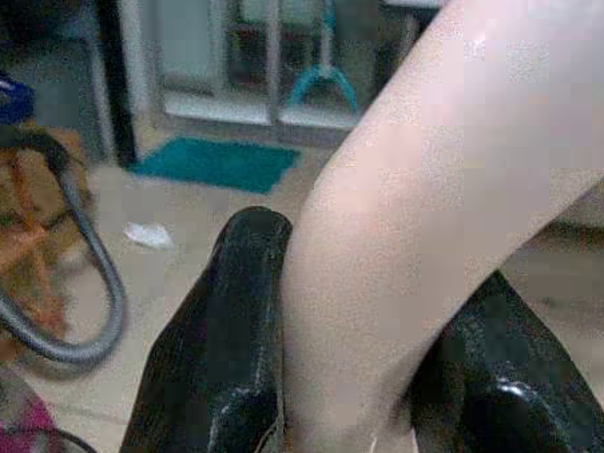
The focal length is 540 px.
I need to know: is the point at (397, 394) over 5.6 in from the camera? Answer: no
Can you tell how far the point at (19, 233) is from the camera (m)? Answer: 0.911 m
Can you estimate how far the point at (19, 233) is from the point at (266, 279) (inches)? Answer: 38.2 in
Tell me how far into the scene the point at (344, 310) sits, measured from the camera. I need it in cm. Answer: 6.5 cm
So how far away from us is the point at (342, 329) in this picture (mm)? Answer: 67 mm
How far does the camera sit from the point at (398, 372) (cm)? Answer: 6.9 cm
